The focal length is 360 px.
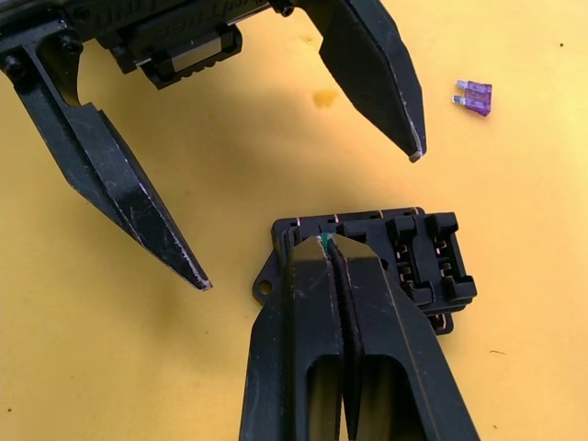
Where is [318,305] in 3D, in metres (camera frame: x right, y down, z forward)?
(0.004, 0.016, 0.065)

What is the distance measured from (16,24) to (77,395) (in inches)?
4.12

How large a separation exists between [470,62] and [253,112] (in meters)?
0.117

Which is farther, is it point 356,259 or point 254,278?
point 254,278

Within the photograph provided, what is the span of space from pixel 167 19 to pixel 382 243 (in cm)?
10.0

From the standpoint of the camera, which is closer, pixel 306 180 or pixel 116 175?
pixel 116 175

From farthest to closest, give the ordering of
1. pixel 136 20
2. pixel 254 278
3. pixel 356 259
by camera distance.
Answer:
pixel 254 278 > pixel 136 20 > pixel 356 259

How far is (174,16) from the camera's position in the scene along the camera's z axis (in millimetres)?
106

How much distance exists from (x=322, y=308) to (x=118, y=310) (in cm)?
8.4

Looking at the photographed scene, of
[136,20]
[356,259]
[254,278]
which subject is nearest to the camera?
[356,259]

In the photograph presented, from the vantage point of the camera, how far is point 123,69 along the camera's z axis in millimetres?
115

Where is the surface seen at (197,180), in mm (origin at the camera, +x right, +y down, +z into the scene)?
(-37, -14, 137)

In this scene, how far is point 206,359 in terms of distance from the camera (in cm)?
11.8

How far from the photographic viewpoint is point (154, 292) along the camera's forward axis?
0.121 meters

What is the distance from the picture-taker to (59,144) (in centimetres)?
9.2

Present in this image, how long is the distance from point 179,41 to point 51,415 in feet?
0.398

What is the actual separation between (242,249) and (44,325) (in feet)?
0.220

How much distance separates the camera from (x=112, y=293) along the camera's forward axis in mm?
118

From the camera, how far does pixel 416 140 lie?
114 mm

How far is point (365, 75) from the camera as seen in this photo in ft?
0.390

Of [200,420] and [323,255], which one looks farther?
[200,420]

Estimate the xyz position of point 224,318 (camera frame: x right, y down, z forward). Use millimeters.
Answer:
(-24, 35, 123)

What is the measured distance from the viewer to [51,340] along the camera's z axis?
111mm
